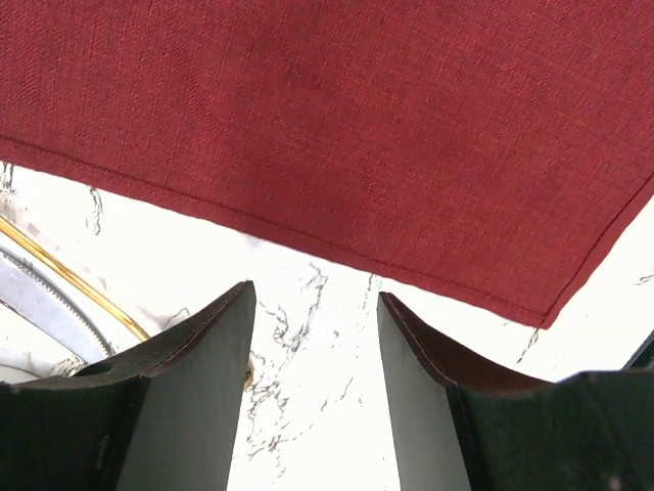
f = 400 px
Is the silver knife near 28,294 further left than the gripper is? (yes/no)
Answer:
Yes
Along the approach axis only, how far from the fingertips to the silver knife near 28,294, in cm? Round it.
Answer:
2
